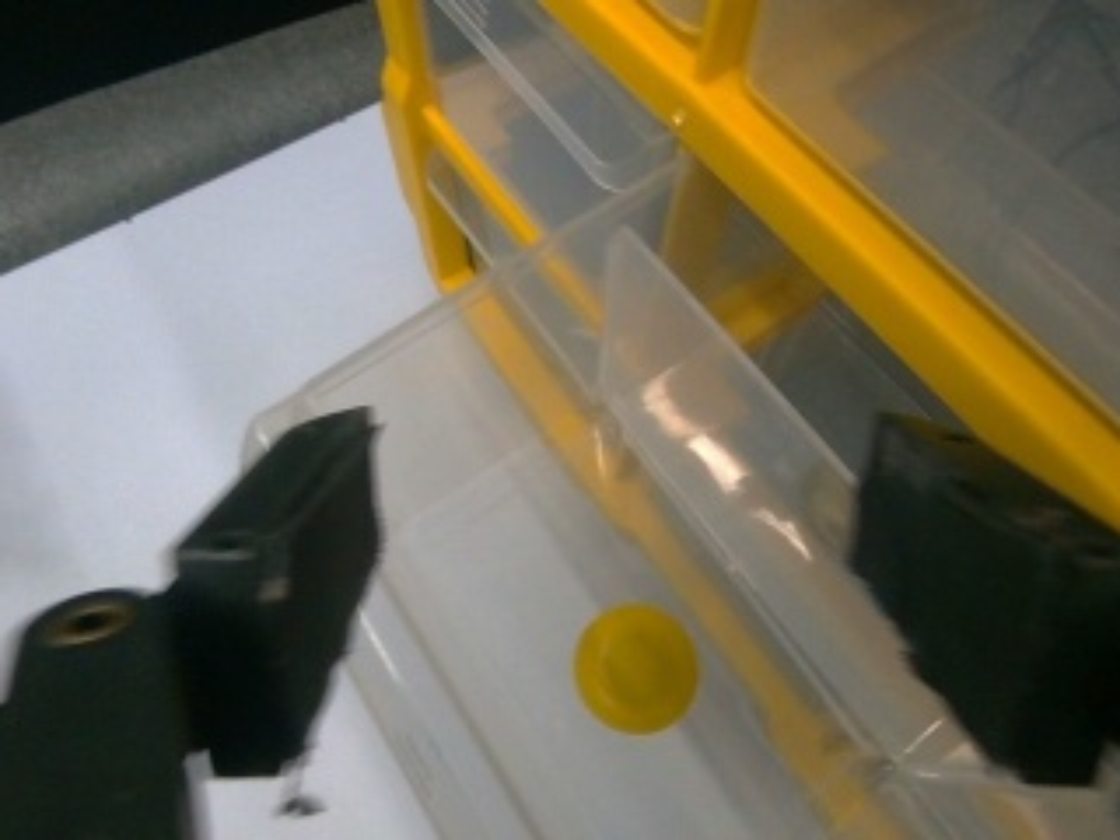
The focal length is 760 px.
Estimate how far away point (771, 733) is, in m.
0.28
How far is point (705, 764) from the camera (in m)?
0.28
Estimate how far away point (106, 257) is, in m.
0.38
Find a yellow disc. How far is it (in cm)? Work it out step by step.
Pixel: (631, 656)
Opposite edges: (635, 607), (635, 733)
Apparent size = 733 - 607 = 126 px
True size ≈ 2.8 cm
Depth = focal length · true size / apparent size = 760 · 2.8 / 126 = 16.9 cm
